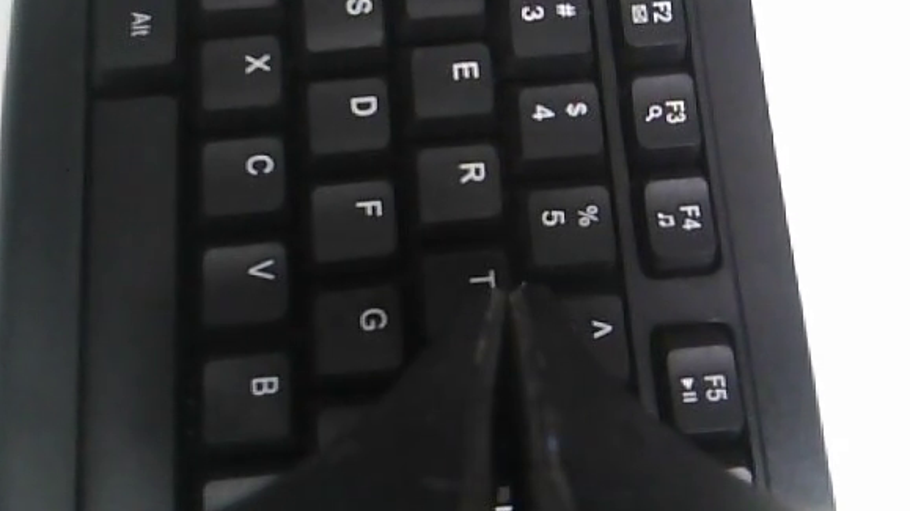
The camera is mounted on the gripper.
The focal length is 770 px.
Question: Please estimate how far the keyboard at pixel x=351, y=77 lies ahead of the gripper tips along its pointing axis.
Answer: 1.4 inches

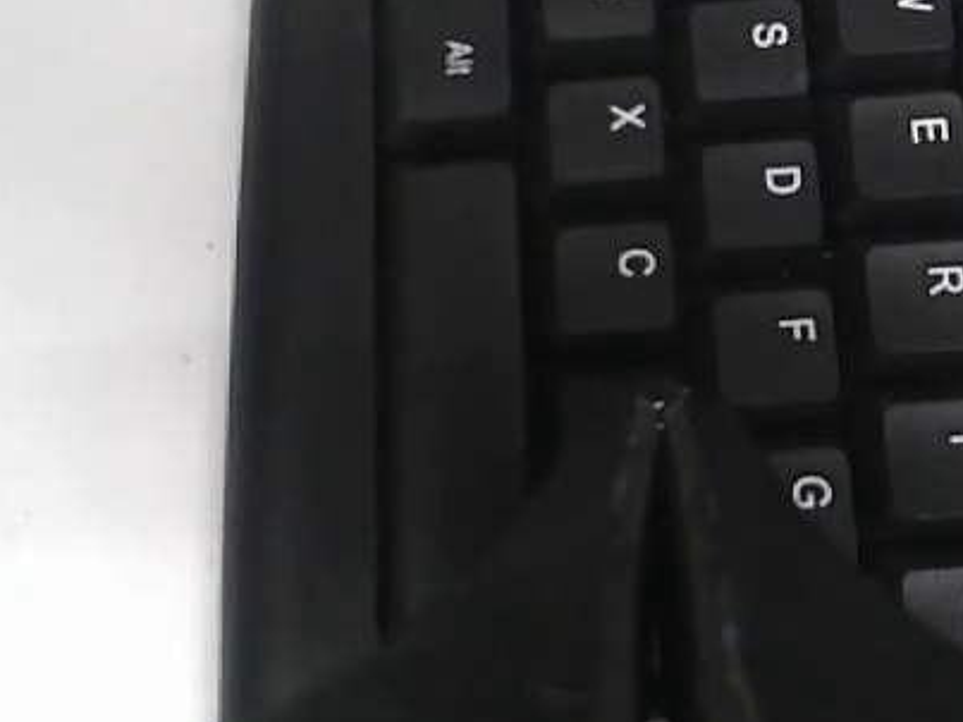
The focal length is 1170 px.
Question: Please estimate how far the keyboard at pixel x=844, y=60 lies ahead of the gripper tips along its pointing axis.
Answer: 1.8 inches

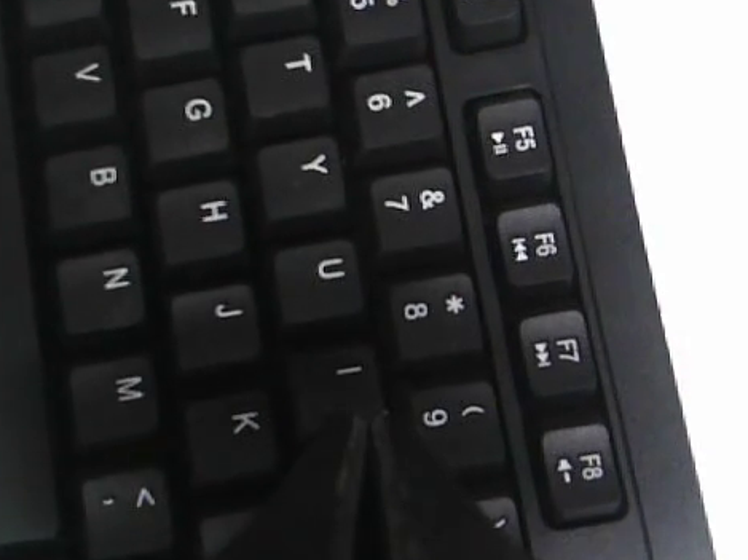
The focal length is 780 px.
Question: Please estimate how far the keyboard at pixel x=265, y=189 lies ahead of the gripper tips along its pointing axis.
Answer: 1.3 inches

